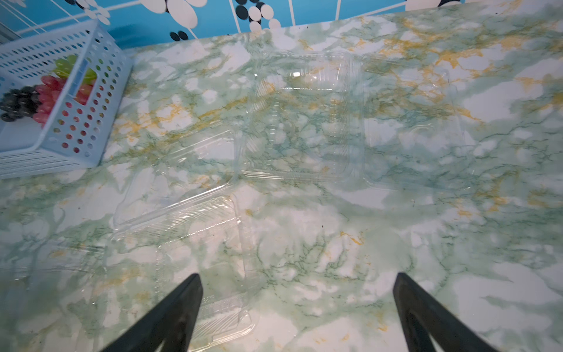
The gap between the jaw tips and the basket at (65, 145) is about 426mm.
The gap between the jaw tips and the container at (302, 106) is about 260mm.
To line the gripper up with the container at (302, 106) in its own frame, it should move 13mm to the right and 36mm up.
